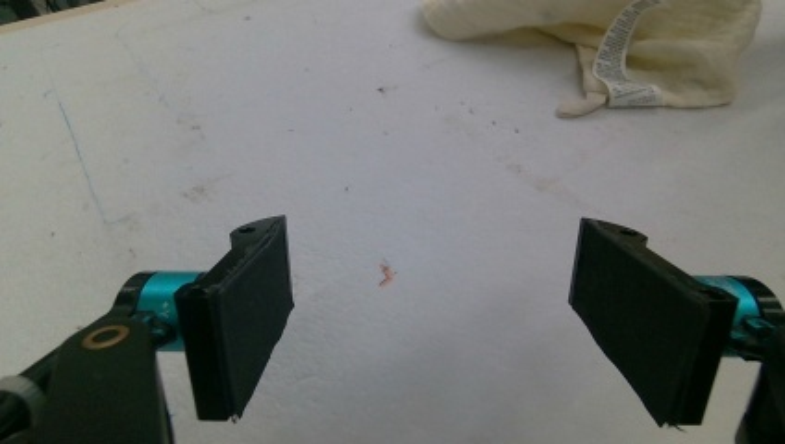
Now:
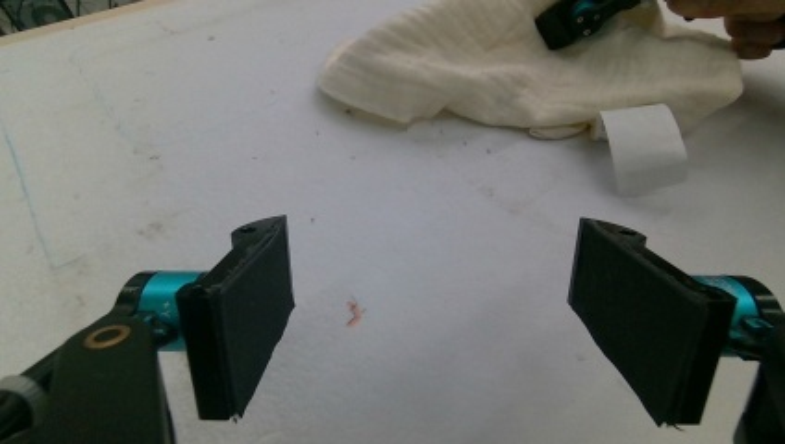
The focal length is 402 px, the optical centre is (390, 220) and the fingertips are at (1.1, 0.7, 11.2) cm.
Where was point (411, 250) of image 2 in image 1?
[441, 220]
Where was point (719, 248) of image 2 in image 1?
[747, 232]
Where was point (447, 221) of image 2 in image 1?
[475, 194]
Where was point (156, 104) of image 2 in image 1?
[196, 78]
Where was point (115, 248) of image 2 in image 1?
[162, 208]
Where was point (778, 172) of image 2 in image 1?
out of view
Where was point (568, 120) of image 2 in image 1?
[597, 100]
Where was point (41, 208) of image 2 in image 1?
[94, 170]
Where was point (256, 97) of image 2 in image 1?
[291, 74]
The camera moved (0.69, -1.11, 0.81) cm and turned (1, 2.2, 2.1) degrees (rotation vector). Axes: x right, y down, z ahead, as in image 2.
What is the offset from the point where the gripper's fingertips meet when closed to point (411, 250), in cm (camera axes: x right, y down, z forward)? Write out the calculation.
Match in image 1: (441, 220)
Lens distortion: small
With the camera's turn undone = (441, 220) rotated by (-1, -2.2, -2.1) degrees = (425, 225)
Shift in y = 225 - 250 = -25 px
Pixels from centre = 225 - 220 = 5 px
Depth = (focal length * move down - pixels from centre * move ahead) / shift = (402 * (-1.11) - 5 * 0.81) / (-25) = (-446.22 - 4.05) / (-25) = -450.27 / (-25) = 18.0 cm
Right of the camera = (x - centre x) * depth / focal length = (411 - 390) * 18.0 / 402 = 0.9 cm
Down from the camera = (y - centre y) * depth / focal length = (250 - 220) * 18.0 / 402 = 1.3 cm
From the fingertips = (right, down, depth) - fingertips = (0.9, 1.3, 18.0) - (1.1, 0.7, 11.2) = (-0.2, 0.6, 6.8) cm
If I closed now, would that point be between the fingertips? no
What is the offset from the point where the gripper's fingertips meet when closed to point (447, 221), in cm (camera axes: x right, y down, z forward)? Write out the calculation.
Match in image 1: (475, 194)
Lens distortion: small
With the camera's turn undone = (475, 194) rotated by (-1, -2.2, -2.1) degrees = (458, 198)
Shift in y = 198 - 221 = -23 px
Pixels from centre = 198 - 220 = -22 px
Depth = (focal length * move down - pixels from centre * move ahead) / shift = (402 * (-1.11) - (-22) * 0.81) / (-23) = (-446.22 - (-17.82)) / (-23) = -428.4 / (-23) = 18.6 cm
Right of the camera = (x - centre x) * depth / focal length = (447 - 390) * 18.6 / 402 = 2.6 cm
Down from the camera = (y - centre y) * depth / focal length = (221 - 220) * 18.6 / 402 = 0.0 cm
From the fingertips = (right, down, depth) - fingertips = (2.6, 0.0, 18.6) - (1.1, 0.7, 11.2) = (1.5, -0.7, 7.4) cm
If I closed now, would that point be between the fingertips? no
